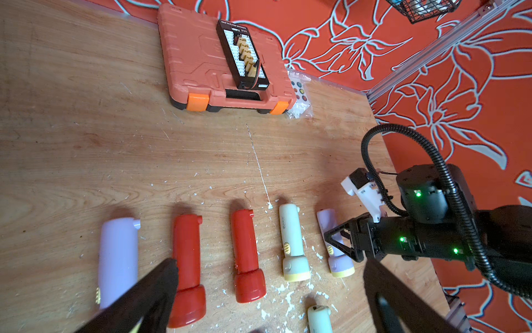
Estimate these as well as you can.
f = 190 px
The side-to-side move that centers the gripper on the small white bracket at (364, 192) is 17 centimeters to the right.
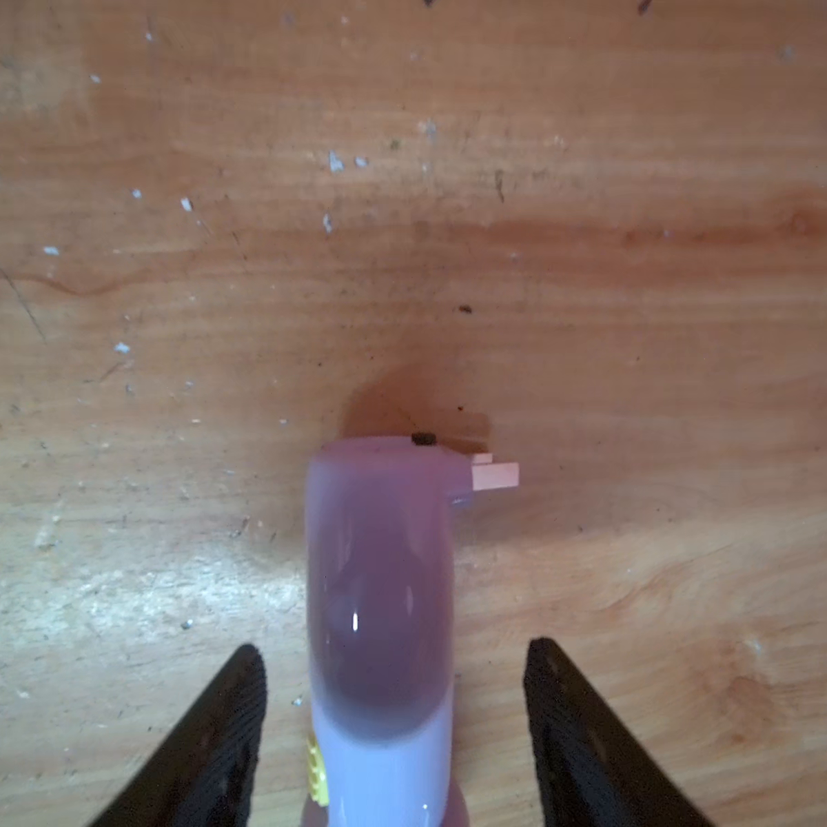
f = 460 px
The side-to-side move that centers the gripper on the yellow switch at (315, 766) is 2 centimeters to the left.
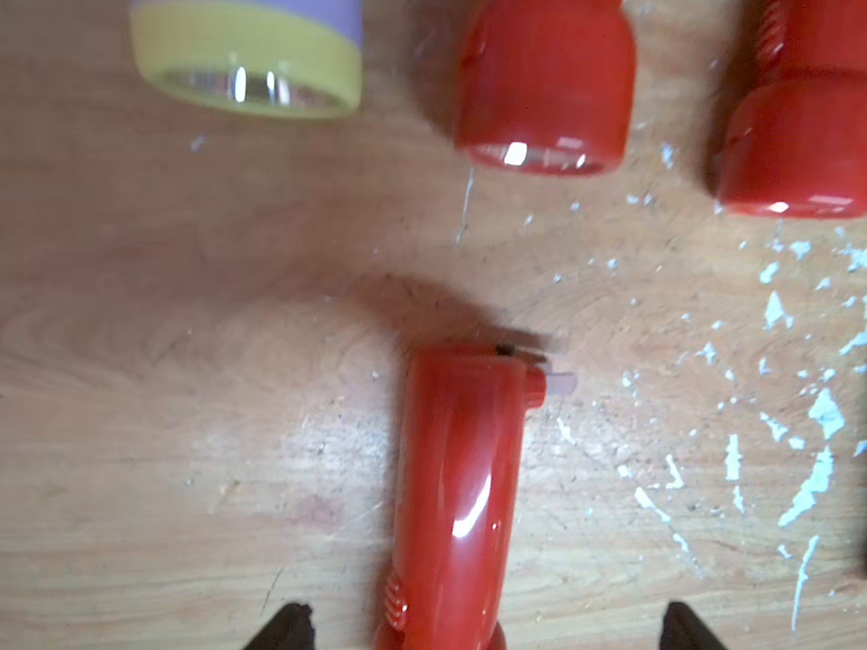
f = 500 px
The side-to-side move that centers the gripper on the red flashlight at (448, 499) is 1 centimeter to the left.
